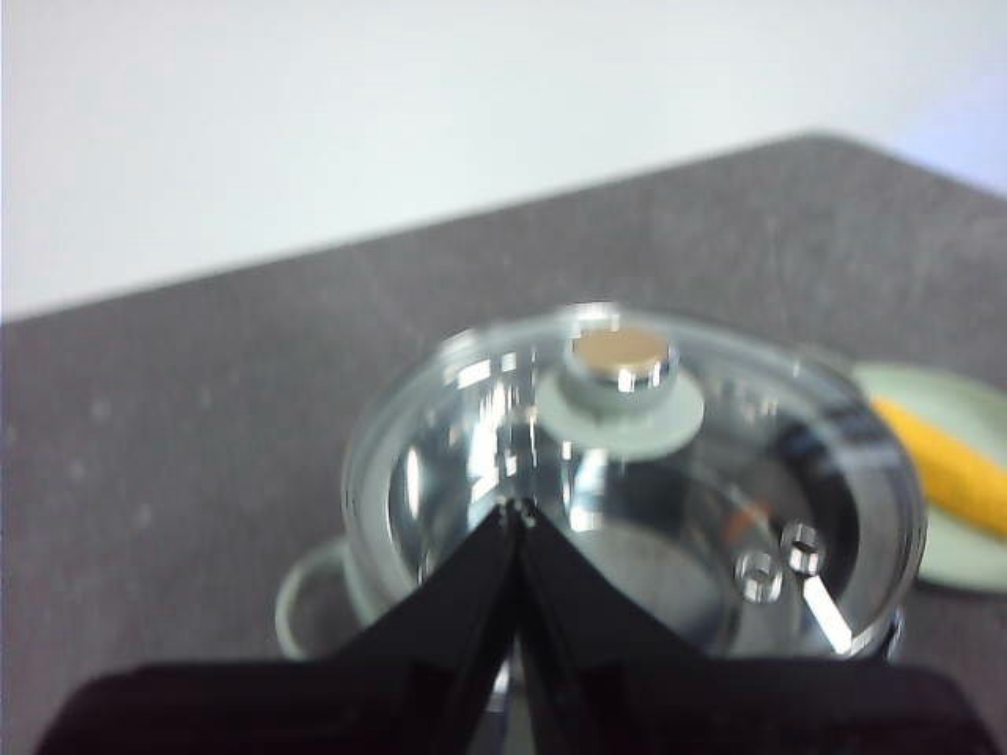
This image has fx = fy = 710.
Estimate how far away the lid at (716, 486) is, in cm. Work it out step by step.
Actual size: about 24.4 cm
Opposite edges: (356, 435), (922, 515)
Apparent size = sqrt((922 - 356)^2 + (515 - 435)^2) = 572 px
Distance from the camera = focal length * actual size / apparent size = 710 * 24.4 / 572 = 30.3 cm
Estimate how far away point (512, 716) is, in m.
0.238
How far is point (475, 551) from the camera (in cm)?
10.7
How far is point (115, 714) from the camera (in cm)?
5.3
